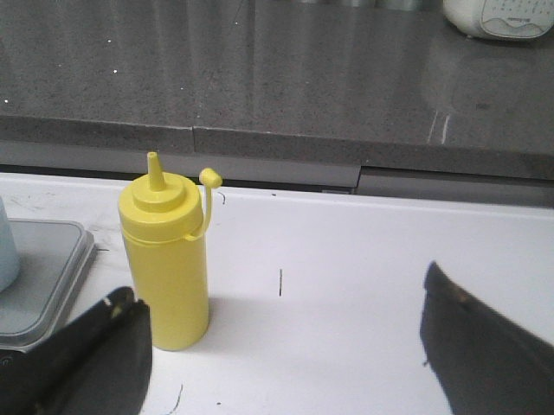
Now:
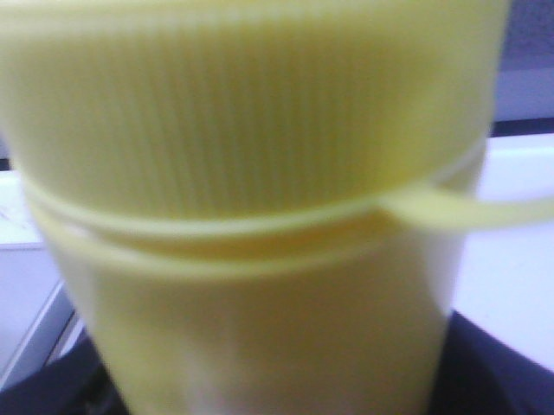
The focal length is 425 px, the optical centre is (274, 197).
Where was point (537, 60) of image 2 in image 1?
[302, 158]
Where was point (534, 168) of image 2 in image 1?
[298, 205]
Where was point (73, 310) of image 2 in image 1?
[80, 250]
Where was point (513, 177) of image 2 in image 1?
[288, 208]
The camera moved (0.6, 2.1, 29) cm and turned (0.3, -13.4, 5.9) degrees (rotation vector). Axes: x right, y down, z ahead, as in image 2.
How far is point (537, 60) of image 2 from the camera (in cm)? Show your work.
In image 1: (302, 158)
Lens distortion: small
Corrected for the turn = (302, 158) rotated by (-0.3, 13.4, -5.9) degrees = (401, 151)
Parallax in x = 401 - 537 = -136 px
Pixels from centre = 401 - 274 = 127 px
Depth = (focal length × move right - pixels from centre × move ahead) / parallax = (425 × 0.6 - 127 × 29) / (-136) = (255 - 3683) / (-136) = -3428 / (-136) = 25.2 cm
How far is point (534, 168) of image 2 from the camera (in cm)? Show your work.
In image 1: (298, 205)
Lens distortion: small
Corrected for the turn = (298, 205) rotated by (-0.3, 13.4, -5.9) degrees = (402, 200)
Parallax in x = 402 - 534 = -132 px
Pixels from centre = 402 - 274 = 128 px
Depth = (focal length × move right - pixels from centre × move ahead) / parallax = (425 × 0.6 - 128 × 29) / (-132) = (255 - 3712) / (-132) = -3457 / (-132) = 26.2 cm
